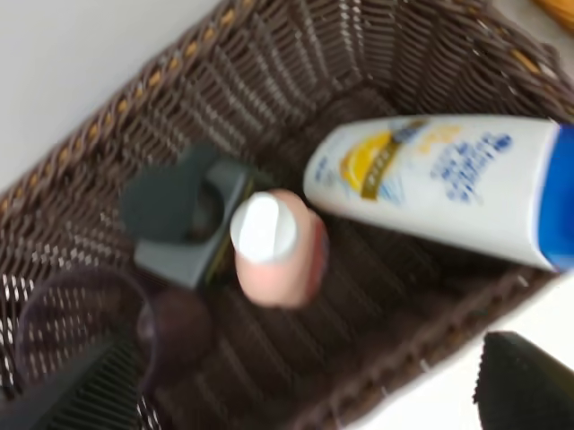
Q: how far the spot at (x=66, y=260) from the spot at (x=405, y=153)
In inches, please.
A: 8.9 in
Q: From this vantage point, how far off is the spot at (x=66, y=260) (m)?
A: 0.351 m
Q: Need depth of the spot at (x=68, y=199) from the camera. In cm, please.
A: 32.4 cm
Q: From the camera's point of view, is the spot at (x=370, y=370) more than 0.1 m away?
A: yes
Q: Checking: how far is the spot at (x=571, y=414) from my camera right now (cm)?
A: 8.1 cm
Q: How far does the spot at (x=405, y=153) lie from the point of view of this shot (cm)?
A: 24.8 cm
